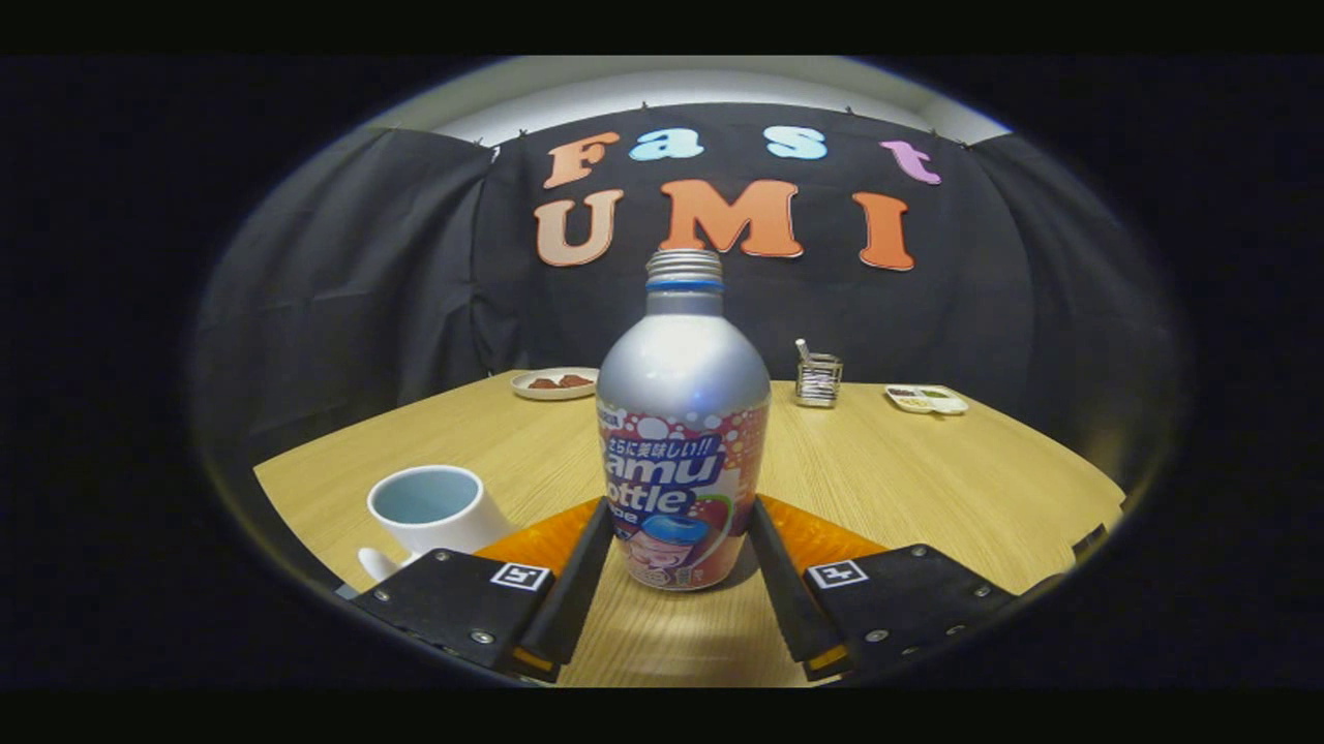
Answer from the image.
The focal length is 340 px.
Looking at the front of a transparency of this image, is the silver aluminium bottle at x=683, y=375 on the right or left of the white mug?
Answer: right
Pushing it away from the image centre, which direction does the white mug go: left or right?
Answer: left
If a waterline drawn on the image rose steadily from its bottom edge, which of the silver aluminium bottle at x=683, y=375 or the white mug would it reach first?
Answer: the white mug
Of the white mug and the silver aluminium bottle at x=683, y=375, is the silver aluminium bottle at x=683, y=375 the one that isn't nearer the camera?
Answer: no
